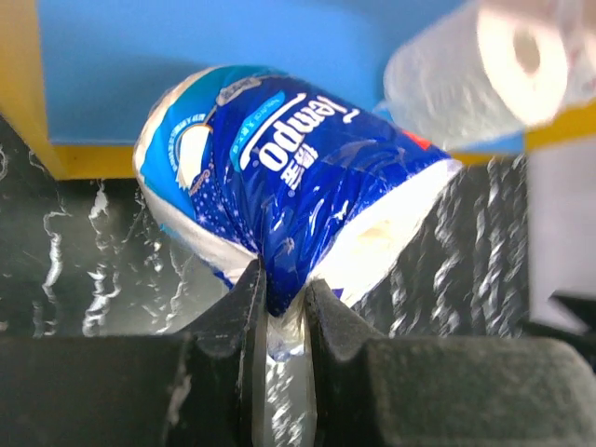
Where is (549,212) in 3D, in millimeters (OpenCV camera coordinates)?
(493, -25, 687)

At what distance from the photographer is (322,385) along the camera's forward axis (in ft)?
0.244

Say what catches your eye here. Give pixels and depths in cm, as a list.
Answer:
- blue-wrapped roll (298, 168): 13.0 cm
- white roll (494, 65): 26.0 cm

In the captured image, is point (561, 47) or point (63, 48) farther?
point (561, 47)

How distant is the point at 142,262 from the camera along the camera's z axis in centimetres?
37.3

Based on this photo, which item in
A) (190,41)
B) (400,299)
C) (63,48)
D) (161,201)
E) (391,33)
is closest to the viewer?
(161,201)

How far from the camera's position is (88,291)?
350 millimetres

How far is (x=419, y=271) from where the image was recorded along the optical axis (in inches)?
21.52

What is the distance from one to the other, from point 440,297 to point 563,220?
12.62 inches

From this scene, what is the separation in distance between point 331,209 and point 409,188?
0.031 m

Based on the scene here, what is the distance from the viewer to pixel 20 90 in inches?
6.44

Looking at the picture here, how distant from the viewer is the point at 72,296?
0.343 meters

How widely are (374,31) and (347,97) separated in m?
0.077

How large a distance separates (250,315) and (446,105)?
272 mm

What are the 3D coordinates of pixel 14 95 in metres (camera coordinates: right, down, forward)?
(-0.122, -0.057, 0.159)

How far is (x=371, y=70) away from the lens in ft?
1.106

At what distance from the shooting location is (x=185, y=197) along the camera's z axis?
149 millimetres

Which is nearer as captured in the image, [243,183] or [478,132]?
[243,183]
